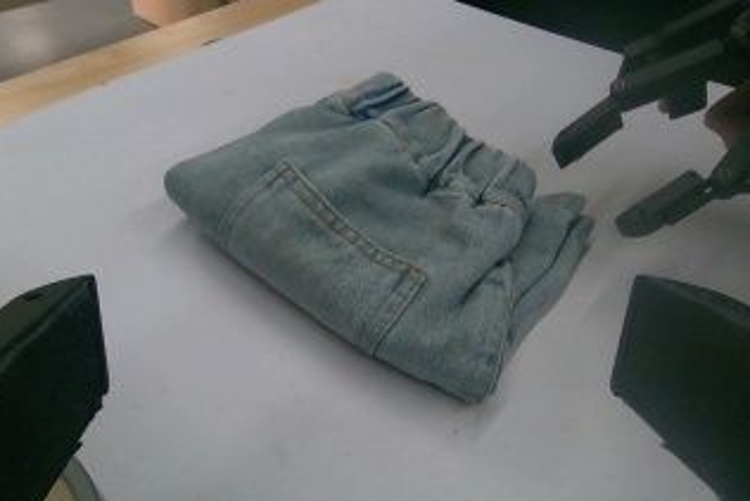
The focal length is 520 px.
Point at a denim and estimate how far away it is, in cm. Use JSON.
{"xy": [385, 219], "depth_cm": 26.6}
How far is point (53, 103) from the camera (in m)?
0.43
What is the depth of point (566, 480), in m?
0.22
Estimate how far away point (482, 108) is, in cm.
42.3
